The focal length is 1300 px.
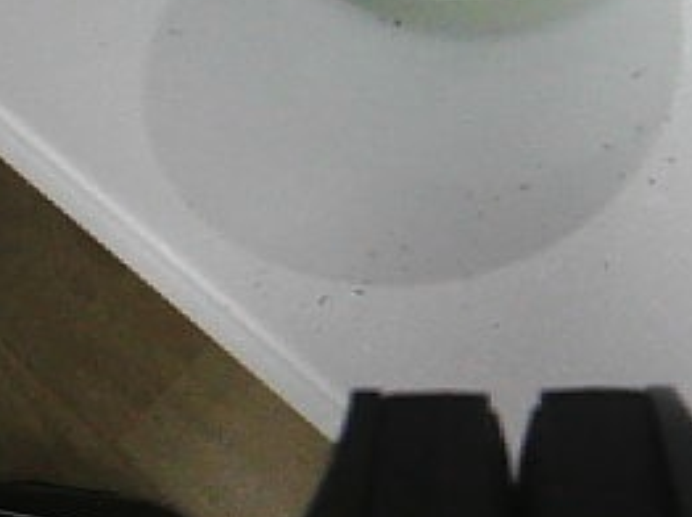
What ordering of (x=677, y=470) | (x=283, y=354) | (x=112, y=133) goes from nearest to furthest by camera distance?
(x=677, y=470) < (x=283, y=354) < (x=112, y=133)

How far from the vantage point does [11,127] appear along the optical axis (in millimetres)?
349

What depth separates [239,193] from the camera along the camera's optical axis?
33.5 centimetres

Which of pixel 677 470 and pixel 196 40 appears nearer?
pixel 677 470

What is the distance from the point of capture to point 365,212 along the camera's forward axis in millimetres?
329

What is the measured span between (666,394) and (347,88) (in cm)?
23.7

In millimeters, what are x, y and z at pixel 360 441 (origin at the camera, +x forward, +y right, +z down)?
(105, 1, 14)

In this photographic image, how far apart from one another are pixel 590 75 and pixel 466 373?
8.4 centimetres

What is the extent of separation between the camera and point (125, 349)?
1.084 m

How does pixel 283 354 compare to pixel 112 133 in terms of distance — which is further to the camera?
pixel 112 133

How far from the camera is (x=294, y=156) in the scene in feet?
1.102

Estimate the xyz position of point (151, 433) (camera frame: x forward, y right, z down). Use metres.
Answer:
(1.062, -0.150, 0.135)

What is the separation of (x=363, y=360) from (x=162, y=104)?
0.287 feet

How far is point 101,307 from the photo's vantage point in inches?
43.19

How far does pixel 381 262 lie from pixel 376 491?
22.7 cm

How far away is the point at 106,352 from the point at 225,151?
0.770 m

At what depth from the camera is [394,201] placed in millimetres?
329

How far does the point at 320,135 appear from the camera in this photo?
0.336m

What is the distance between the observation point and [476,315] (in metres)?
0.318

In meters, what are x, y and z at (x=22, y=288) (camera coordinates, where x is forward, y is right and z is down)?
(1.112, -0.262, 0.023)

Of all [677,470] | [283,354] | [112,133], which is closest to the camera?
[677,470]

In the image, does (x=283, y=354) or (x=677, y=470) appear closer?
(x=677, y=470)
